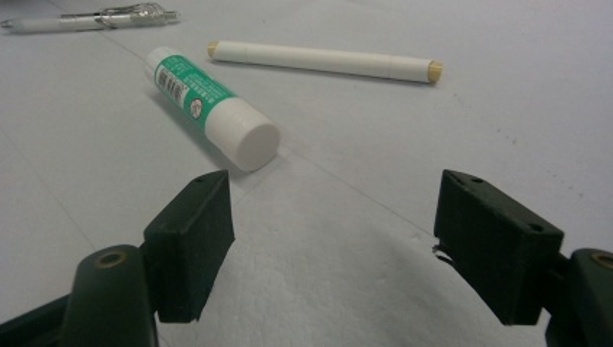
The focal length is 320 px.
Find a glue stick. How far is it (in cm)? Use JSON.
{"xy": [239, 129], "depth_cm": 13.6}
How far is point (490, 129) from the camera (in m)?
0.16
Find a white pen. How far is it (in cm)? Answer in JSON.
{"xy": [365, 64], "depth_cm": 18.4}
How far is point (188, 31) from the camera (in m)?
0.24
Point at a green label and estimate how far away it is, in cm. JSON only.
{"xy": [184, 83], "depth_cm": 15.8}
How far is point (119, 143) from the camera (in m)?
0.17
